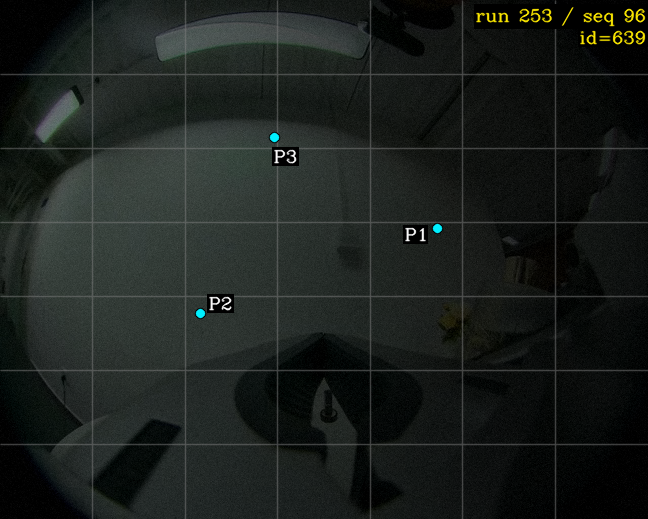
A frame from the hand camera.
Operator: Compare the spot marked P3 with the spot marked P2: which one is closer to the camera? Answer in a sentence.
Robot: When the spot marked P3 and the spot marked P2 are compared by distance to the camera, the closer is the spot marked P2.
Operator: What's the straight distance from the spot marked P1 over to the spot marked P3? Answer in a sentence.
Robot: The 3D distance between the spot marked P1 and the spot marked P3 comes to 109.8 centimeters.
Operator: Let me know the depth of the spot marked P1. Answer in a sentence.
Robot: Along the camera's viewing axis, the spot marked P1 is 79.1 centimeters out.
